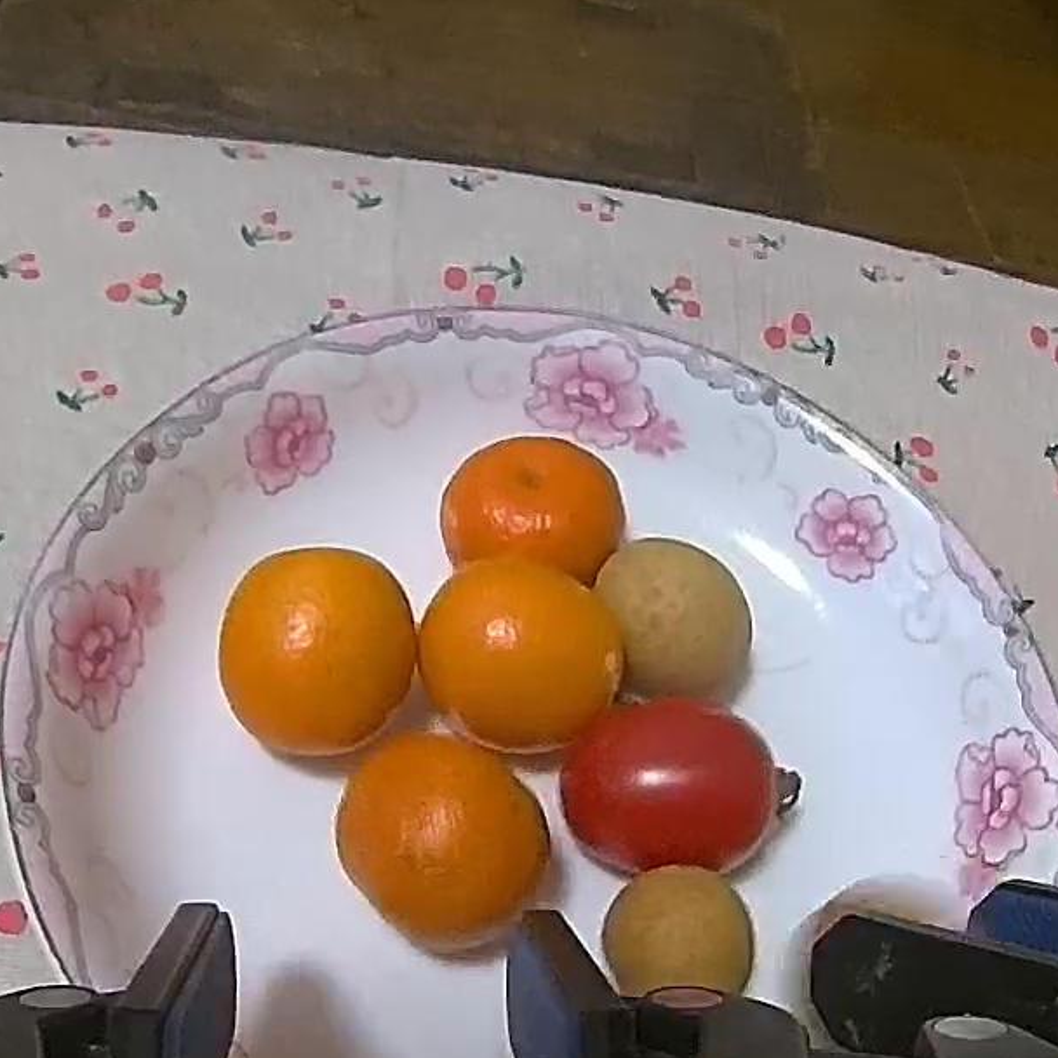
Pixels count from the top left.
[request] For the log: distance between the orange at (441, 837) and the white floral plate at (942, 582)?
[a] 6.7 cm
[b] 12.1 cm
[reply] b
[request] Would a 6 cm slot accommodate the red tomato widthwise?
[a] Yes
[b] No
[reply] a
